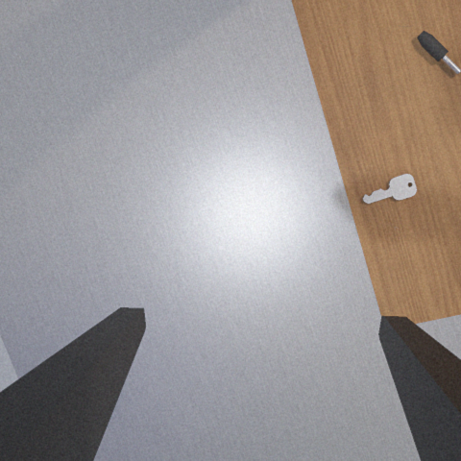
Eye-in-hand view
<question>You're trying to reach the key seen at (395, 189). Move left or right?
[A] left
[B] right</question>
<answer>B</answer>
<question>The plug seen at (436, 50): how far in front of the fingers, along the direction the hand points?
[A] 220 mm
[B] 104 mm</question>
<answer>A</answer>
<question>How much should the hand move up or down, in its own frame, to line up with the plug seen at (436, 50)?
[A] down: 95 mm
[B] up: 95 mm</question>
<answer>B</answer>
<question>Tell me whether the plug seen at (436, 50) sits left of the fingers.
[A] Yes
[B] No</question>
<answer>B</answer>
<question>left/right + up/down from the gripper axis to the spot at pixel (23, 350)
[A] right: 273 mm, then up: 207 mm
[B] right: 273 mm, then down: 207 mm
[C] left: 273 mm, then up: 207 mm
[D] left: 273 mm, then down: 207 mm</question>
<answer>D</answer>
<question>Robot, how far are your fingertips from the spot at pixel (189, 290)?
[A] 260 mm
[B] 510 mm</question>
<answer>A</answer>
